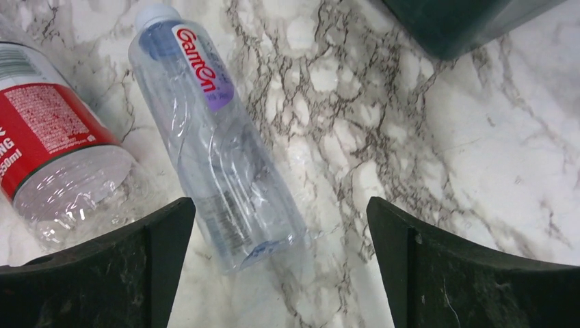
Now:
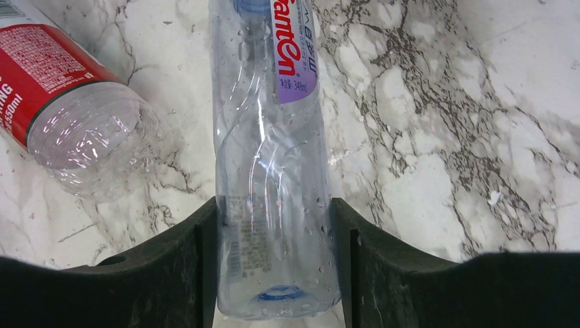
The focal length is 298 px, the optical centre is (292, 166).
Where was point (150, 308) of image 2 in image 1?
on the gripper
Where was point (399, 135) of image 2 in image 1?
hidden
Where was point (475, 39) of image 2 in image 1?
[439, 146]
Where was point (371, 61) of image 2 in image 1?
[350, 153]
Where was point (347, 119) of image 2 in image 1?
[324, 203]
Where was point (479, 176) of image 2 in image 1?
hidden
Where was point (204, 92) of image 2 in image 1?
hidden
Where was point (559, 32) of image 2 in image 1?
[505, 151]
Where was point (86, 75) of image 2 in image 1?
[89, 138]
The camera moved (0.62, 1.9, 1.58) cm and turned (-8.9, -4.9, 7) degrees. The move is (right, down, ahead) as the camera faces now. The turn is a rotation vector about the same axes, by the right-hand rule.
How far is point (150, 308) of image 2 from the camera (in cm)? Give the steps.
Match in image 1: it moves with the camera, so can't triangulate
Depth ≈ 6.6 cm
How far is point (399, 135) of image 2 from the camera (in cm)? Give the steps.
Match in image 1: hidden, so can't triangulate
Depth ≈ 18.4 cm
